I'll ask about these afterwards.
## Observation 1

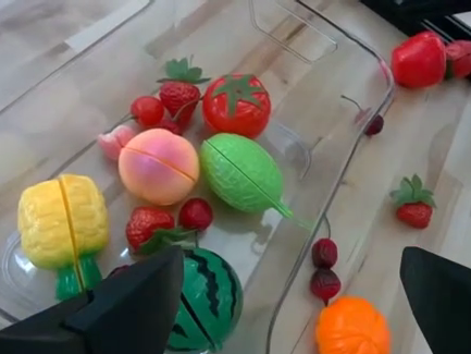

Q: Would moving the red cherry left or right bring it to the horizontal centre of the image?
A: Left
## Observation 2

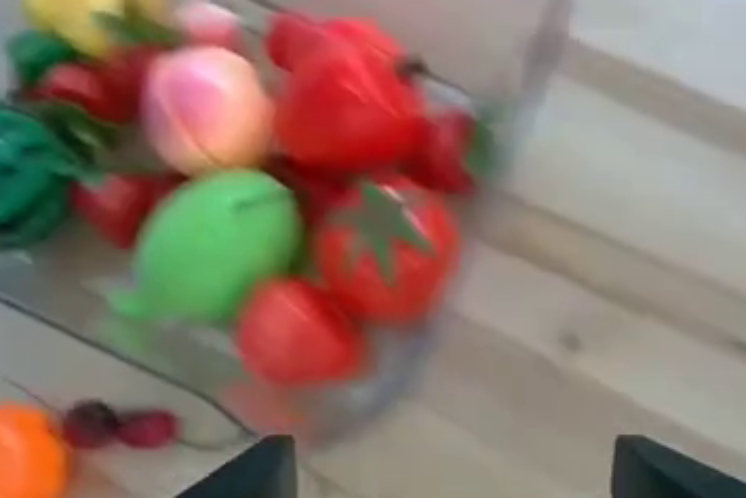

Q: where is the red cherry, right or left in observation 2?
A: Left
